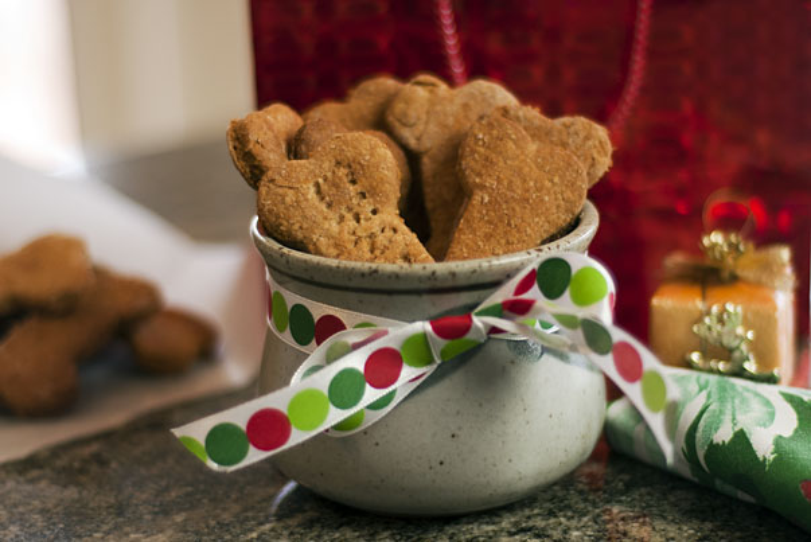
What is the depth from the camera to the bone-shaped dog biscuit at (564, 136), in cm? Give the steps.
Edge pixels: (505, 107), (596, 183)
Physical size across the view ≈ 3.4 cm
Size in the image = √((596 - 505)² + (183 - 107)²) = 119 px
Focal length ≈ 1790 px
Distance from the camera = focal length × physical size / size in the image = 1790 × 3.4 / 119 = 51.1 cm
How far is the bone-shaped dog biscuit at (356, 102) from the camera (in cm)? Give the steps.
Edge pixels: (305, 122), (393, 77)
Physical size across the view ≈ 3.0 cm
Size in the image = √((393 - 305)² + (122 - 77)²) = 99 px
Distance from the camera = focal length × physical size / size in the image = 1790 × 3.0 / 99 = 54.2 cm
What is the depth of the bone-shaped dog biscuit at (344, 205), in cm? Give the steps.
Edge pixels: (259, 183), (433, 261)
Physical size across the view ≈ 5.2 cm
Size in the image = √((433 - 259)² + (261 - 183)²) = 191 px
Distance from the camera = focal length × physical size / size in the image = 1790 × 5.2 / 191 = 48.7 cm
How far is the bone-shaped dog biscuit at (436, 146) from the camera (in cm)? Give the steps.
Edge pixels: (508, 89), (430, 252)
Physical size across the view ≈ 5.3 cm
Size in the image = √((508 - 430)² + (252 - 89)²) = 181 px
Distance from the camera = focal length × physical size / size in the image = 1790 × 5.3 / 181 = 52.4 cm
